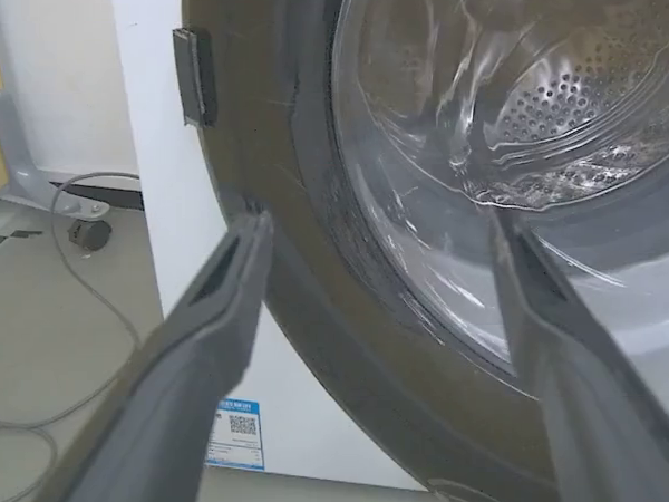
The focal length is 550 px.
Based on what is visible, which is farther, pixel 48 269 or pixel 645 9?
pixel 48 269

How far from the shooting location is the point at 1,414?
73.1cm

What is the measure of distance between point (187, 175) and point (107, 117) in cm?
70.5

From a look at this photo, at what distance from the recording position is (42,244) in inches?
40.90

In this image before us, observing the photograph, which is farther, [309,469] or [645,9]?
[309,469]

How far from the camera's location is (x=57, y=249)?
1.025 metres

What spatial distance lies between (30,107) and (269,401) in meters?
0.805

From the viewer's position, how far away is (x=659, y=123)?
1.197 feet

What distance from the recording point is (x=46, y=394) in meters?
0.754

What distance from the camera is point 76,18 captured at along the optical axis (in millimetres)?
913

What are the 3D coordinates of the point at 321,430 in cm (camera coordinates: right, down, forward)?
(-1.2, 17.6, 55.8)

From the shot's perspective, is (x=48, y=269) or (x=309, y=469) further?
(x=48, y=269)

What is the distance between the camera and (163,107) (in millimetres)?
381

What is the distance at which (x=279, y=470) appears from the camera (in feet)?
2.002

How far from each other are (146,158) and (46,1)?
69.3 centimetres

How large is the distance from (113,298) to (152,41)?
635mm

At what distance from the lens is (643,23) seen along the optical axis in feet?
1.092

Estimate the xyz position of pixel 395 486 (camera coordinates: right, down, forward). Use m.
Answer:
(0.064, 0.250, 0.596)

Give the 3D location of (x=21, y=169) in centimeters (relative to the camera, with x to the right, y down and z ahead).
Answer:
(-57.3, -15.1, 103.5)

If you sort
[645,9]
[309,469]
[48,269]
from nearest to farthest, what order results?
[645,9] → [309,469] → [48,269]

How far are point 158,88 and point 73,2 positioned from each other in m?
0.680

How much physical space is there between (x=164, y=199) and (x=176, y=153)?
44 mm

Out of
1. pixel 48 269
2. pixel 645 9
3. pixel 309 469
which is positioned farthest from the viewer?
pixel 48 269
